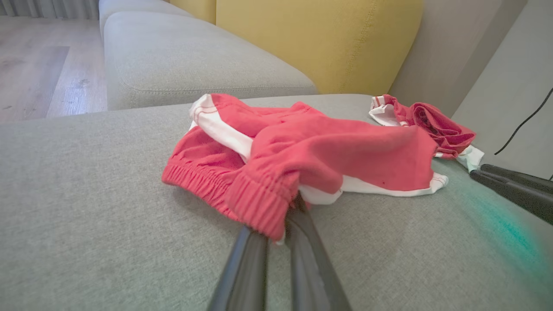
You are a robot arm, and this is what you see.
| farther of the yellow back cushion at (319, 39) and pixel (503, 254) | The yellow back cushion at (319, 39) |
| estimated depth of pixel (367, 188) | 20.7 centimetres |
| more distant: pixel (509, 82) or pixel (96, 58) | Pixel (96, 58) |
